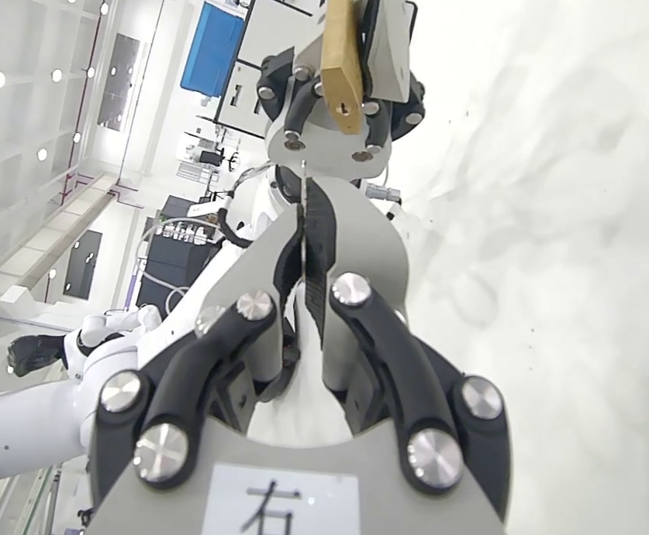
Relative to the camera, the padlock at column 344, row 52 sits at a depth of 5 in.
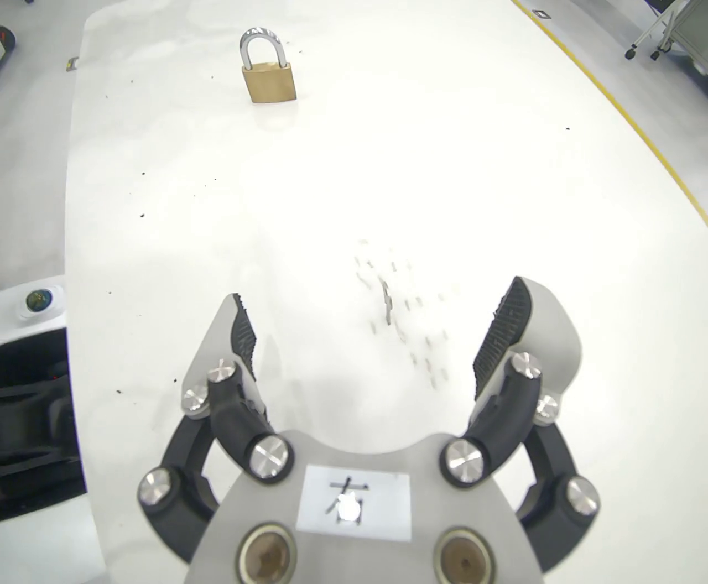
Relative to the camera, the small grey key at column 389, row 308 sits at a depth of 8 in.
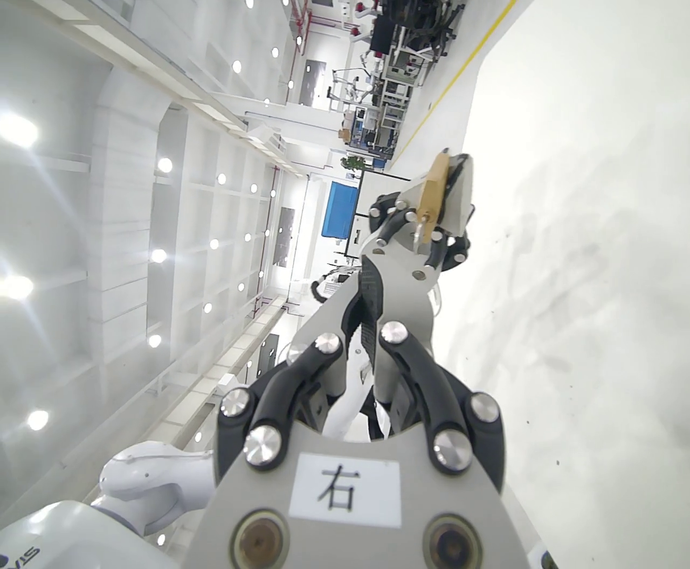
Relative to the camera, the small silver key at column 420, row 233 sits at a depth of 6 in.
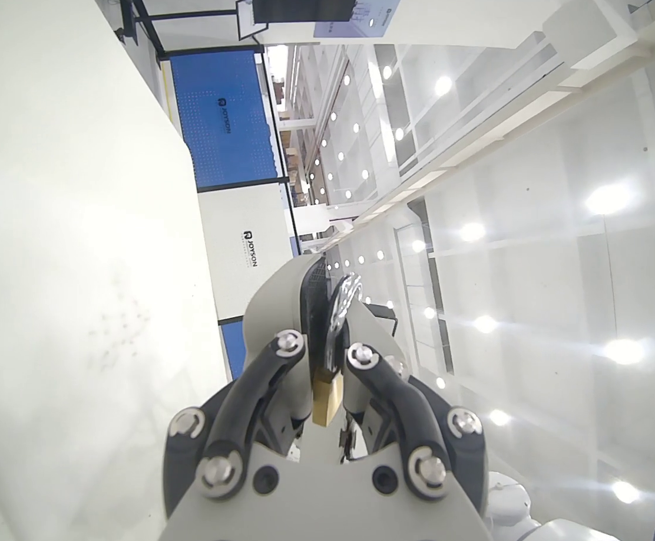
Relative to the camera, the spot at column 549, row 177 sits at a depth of 151 in.
